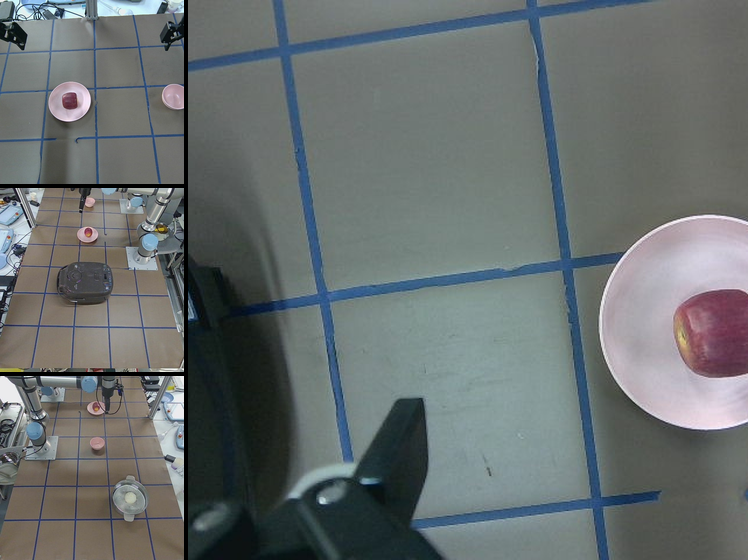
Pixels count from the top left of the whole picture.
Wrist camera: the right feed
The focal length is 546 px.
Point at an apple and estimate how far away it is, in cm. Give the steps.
Location: (723, 334)
Edges: (712, 290), (729, 376)
Apparent span = √((729 − 712)² + (376 − 290)²) = 88 px
Real span ≈ 7.3 cm
Depth = focal length × real span ÷ apparent span = 546 × 7.3 ÷ 88 = 45.3 cm
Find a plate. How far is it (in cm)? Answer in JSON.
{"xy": [657, 373], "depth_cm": 51.9}
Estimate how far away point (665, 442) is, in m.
0.532
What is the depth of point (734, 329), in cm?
44.3
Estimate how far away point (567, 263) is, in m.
0.523
